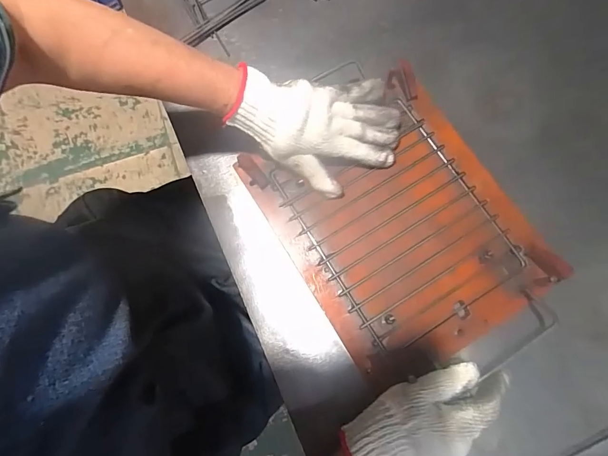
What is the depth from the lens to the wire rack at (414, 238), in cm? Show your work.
Edges: (270, 170), (555, 321)
Actual size across the line of sight ≈ 36.0 cm
Size in pixels = √((555 - 270)² + (321 - 170)²) = 323 px
Focal length ≈ 380 px
Distance = focal length × actual size / size in pixels = 380 × 36.0 / 323 = 42.4 cm
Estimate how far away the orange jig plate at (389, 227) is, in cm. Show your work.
Edges: (388, 73), (548, 330)
Actual size across the line of sight ≈ 34.6 cm
Size in pixels = √((548 - 388)² + (330 - 73)²) = 303 px
Distance = focal length × actual size / size in pixels = 380 × 34.6 / 303 = 43.4 cm
